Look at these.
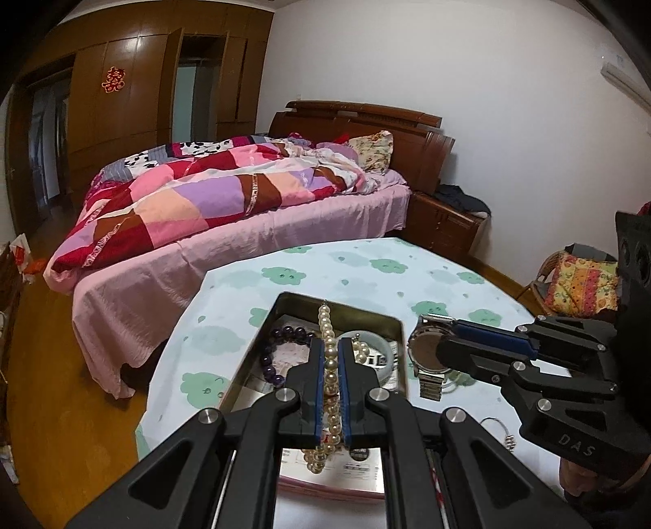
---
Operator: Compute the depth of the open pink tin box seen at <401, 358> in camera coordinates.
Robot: about 247 mm
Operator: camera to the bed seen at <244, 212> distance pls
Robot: about 869 mm
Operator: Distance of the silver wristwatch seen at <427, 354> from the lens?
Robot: about 135 mm
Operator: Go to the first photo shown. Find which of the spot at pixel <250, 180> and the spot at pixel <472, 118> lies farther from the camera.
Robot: the spot at pixel <472, 118>
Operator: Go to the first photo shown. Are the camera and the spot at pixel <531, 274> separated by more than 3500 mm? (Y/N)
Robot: N
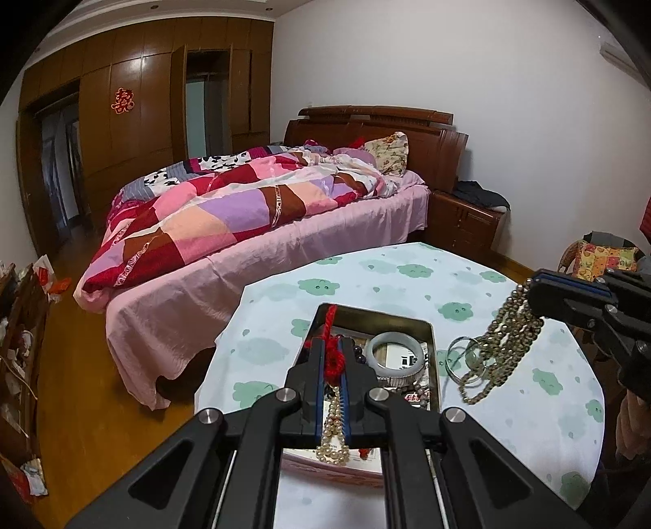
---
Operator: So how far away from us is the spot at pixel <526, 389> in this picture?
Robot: about 237 mm
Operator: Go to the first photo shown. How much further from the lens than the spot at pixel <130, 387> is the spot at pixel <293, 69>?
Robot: about 1530 mm
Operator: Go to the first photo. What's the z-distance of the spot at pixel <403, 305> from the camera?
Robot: about 367 mm
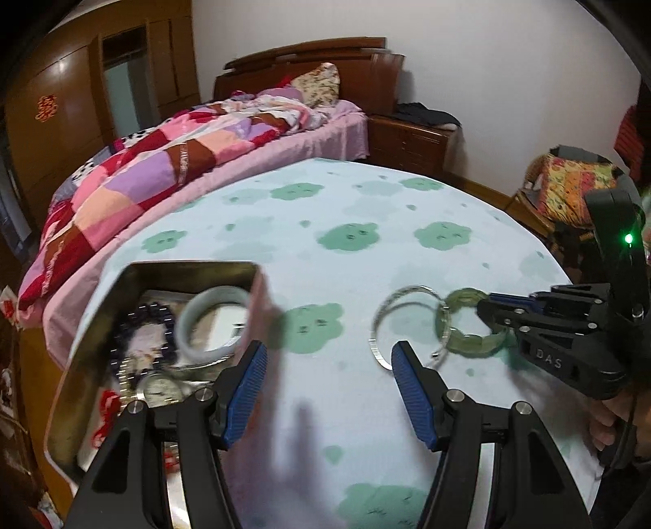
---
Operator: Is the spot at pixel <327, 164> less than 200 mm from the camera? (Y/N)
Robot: N
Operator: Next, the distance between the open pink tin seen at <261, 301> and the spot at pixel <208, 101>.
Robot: about 3327 mm
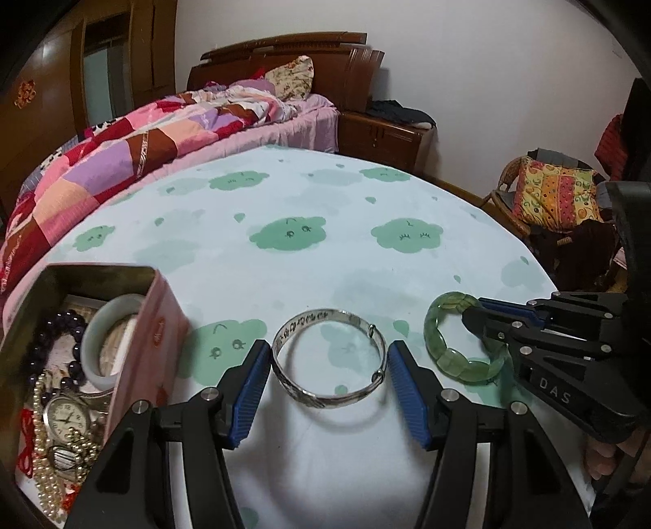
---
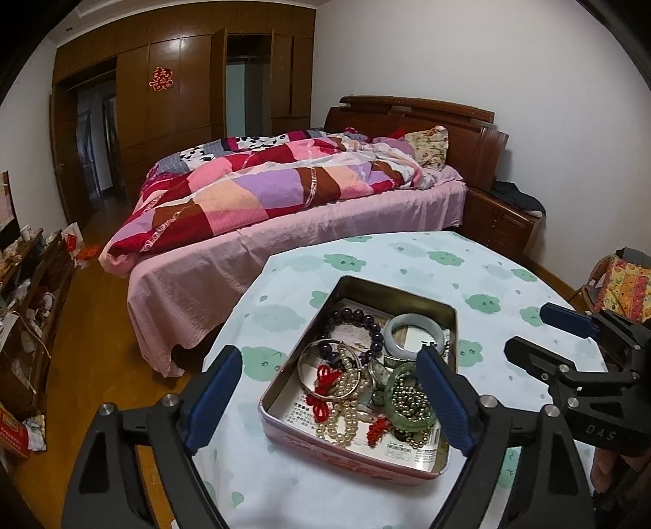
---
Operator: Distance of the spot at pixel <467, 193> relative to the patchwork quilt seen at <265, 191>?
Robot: about 1336 mm
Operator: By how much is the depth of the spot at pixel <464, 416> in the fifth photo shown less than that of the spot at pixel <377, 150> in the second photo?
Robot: 1617 mm
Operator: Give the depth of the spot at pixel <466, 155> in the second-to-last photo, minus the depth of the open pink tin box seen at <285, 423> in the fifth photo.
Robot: 1211 mm
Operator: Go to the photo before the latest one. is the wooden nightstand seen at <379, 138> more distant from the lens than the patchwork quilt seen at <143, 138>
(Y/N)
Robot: Y
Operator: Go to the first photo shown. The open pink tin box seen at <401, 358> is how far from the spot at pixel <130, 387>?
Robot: about 982 mm
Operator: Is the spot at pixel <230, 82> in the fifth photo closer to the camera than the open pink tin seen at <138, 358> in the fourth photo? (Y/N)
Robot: N
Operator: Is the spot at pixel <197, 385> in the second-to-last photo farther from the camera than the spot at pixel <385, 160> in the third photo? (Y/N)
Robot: N
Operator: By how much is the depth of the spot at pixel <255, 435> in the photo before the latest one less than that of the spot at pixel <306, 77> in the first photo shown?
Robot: 2031 mm
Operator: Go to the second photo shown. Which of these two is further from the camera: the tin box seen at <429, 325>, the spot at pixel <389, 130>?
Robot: the spot at pixel <389, 130>
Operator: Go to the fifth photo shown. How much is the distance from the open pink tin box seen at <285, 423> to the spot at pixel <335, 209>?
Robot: about 914 mm
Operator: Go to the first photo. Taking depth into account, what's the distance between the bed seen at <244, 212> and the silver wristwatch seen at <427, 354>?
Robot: about 873 mm
